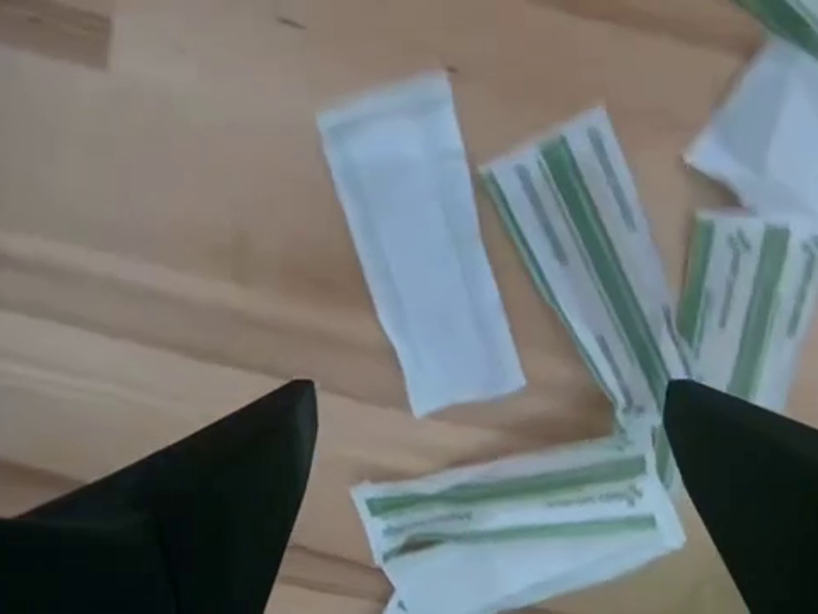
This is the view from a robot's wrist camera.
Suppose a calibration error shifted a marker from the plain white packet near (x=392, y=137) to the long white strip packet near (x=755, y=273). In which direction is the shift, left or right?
Right.
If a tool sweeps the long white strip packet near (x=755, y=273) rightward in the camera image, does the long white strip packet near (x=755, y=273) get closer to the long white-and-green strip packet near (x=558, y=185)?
No.
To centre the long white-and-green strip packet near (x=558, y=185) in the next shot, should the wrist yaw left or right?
Right.
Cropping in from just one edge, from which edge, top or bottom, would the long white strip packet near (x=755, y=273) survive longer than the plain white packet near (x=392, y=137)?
Top.
